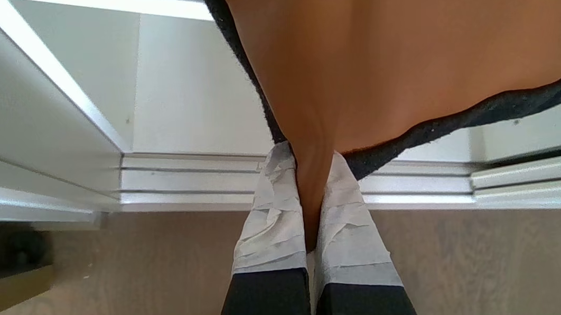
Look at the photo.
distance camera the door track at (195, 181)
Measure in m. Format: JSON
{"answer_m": 0.645}
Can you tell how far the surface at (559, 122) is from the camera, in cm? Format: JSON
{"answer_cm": 61.4}
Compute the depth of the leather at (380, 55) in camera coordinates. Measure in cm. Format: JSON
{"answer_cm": 13.9}
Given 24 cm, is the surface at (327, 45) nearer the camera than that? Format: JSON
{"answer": true}
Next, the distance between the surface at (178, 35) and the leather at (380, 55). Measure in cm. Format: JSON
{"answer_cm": 62.8}
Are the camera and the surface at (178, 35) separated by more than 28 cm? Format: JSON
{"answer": true}
